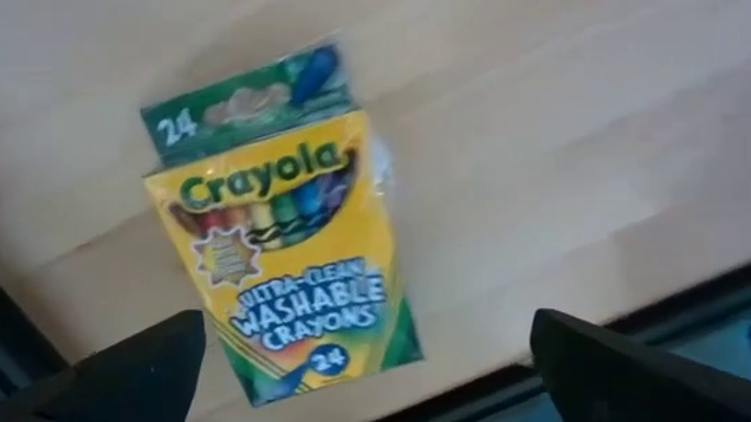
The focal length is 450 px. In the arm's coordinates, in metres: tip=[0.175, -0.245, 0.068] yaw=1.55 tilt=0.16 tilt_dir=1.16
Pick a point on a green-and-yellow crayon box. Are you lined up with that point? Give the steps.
Green-and-yellow crayon box: at (272, 210)
Where the gripper would land: (333, 261)
Offset right in the image: about -0.019 m
Offset up in the image: about 0.018 m
Image right, in the arm's axes = (cos(yaw), sin(yaw)) = (cos(1.55), sin(1.55)) = (0.021, 1.000)
Image up, in the arm's axes = (-sin(yaw), cos(yaw)) = (-1.000, 0.021)
Move = offset right * image right + offset up * image up = -0.019 * (0.021, 1.000) + 0.018 * (-1.000, 0.021) = (-0.018, -0.019) m
Goal = tip + move = (0.175, -0.245) + (-0.018, -0.019) = (0.157, -0.264) m
Distance to move = sqrt((-0.018)^2 + (-0.019)^2) = 0.026 m
Lined up (within 0.02 m)? 0.026 >= 0.02, so no
